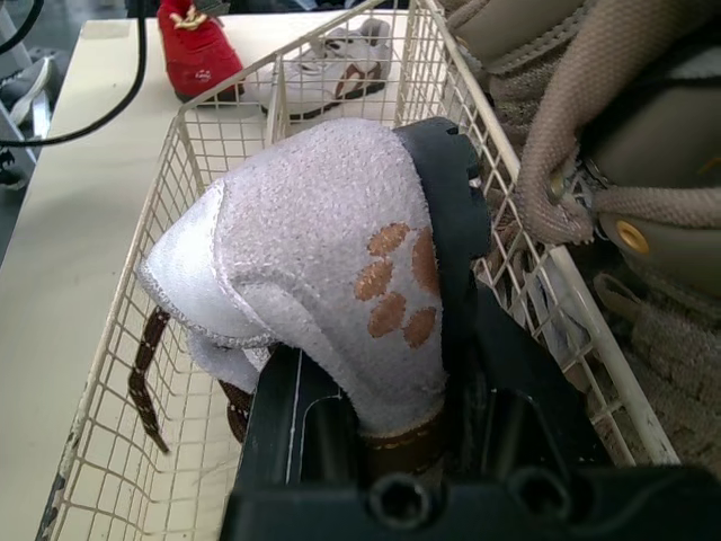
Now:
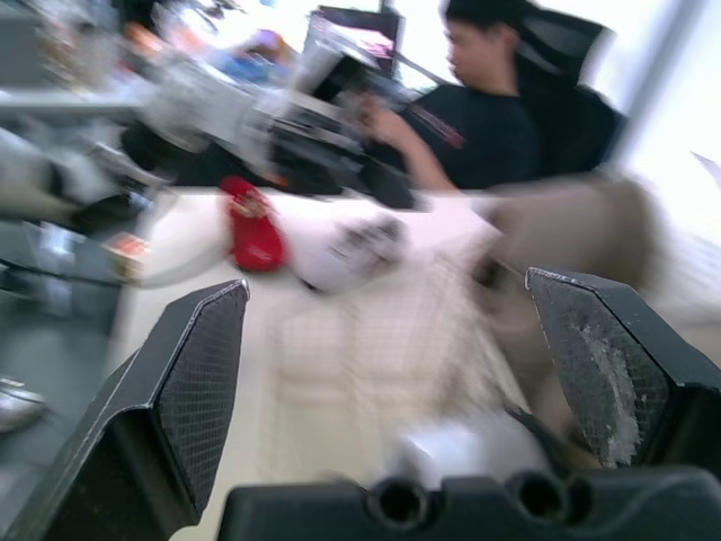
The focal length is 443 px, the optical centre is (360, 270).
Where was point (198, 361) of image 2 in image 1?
on the gripper
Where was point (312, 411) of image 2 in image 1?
hidden
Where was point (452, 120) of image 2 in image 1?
out of view
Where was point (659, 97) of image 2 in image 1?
out of view
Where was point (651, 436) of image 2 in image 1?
on the gripper
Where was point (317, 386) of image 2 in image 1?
hidden
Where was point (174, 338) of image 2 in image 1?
on the gripper
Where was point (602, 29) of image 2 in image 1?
out of view
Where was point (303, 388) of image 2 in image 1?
hidden
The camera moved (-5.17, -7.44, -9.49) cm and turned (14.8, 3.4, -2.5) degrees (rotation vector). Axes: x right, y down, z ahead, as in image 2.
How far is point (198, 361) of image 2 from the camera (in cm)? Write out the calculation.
In image 1: it moves with the camera, so can't triangulate
Depth by eye ≈ 7.4 cm
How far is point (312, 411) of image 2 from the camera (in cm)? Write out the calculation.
In image 1: hidden, so can't triangulate
Depth by eye ≈ 42.2 cm
